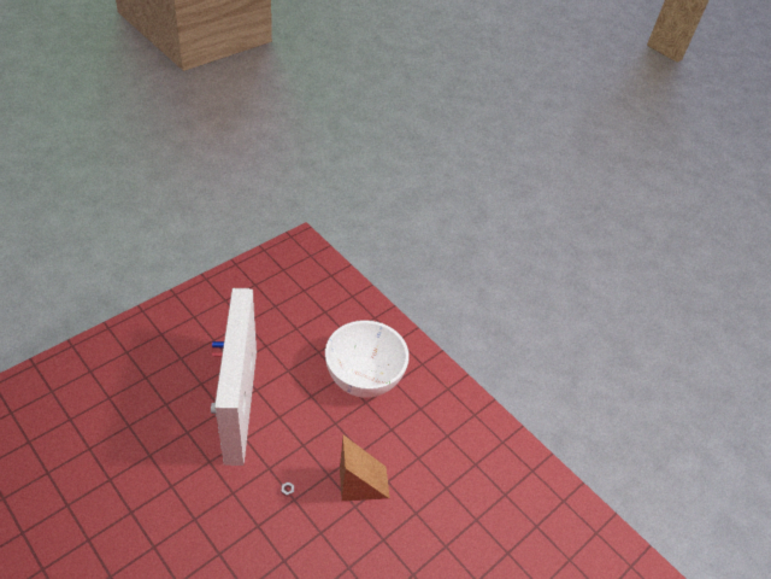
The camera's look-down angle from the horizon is 48 deg.
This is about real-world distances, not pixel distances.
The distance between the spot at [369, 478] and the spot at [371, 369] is 211 mm.
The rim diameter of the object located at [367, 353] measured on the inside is 117 mm.
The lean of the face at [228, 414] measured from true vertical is 0 deg.
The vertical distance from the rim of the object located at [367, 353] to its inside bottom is 58 mm.
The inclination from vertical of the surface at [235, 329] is 90 deg.
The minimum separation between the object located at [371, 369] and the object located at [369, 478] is 95 mm.
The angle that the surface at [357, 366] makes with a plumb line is 89 deg.
